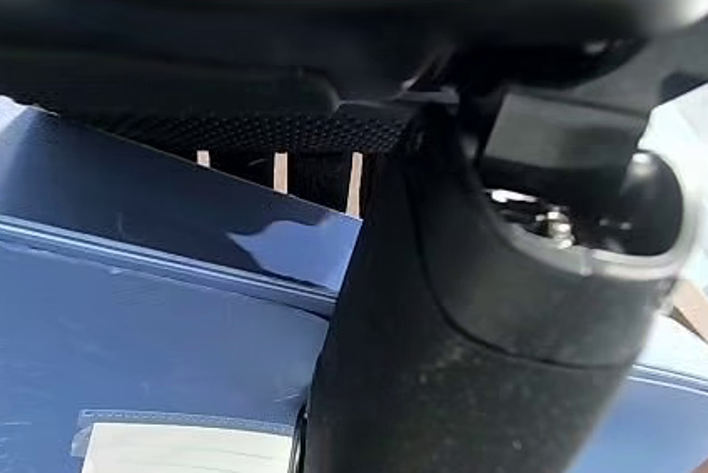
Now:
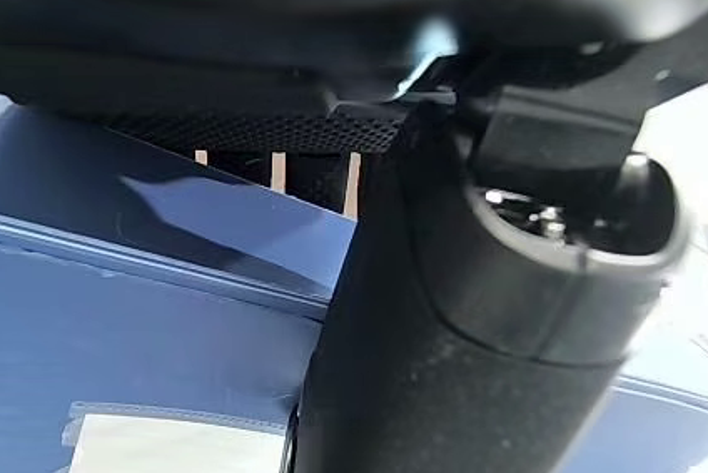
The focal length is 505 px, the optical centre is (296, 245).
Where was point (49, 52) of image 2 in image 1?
on the gripper
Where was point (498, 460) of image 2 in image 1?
on the gripper
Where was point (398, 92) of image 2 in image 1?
on the gripper
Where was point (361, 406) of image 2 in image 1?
on the gripper
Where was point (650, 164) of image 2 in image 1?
on the gripper
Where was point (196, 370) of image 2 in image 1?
moved
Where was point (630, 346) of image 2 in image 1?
on the gripper
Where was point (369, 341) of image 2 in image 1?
on the gripper
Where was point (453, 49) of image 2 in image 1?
on the gripper
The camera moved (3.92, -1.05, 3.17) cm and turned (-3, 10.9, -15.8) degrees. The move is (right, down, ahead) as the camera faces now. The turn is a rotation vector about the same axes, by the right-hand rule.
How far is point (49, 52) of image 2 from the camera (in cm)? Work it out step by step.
Match in image 1: it moves with the camera, so can't triangulate
Estimated depth ~ 6.0 cm
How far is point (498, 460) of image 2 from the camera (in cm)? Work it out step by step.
Match in image 1: it moves with the camera, so can't triangulate
Estimated depth ~ 7.0 cm
